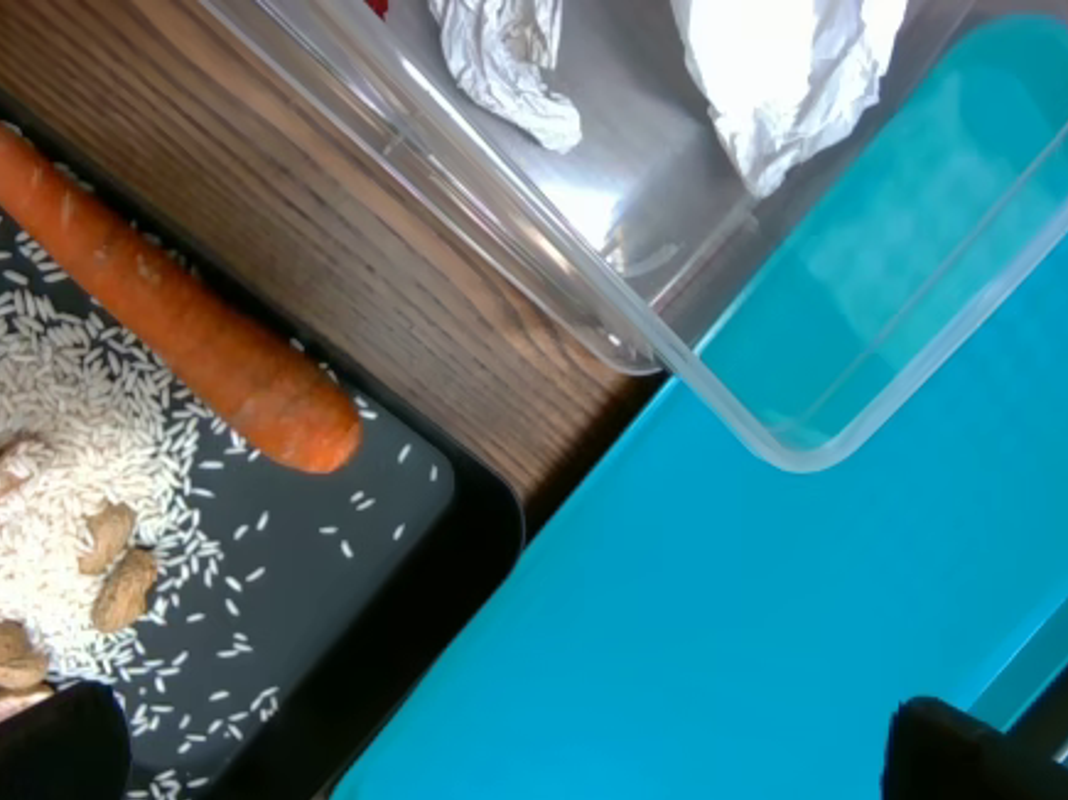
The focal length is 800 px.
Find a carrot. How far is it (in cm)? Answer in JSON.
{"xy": [246, 371], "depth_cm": 21.3}
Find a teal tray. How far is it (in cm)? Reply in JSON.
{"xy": [634, 737], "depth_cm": 34.2}
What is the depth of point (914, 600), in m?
0.372
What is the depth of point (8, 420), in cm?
21.5
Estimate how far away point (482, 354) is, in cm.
26.3
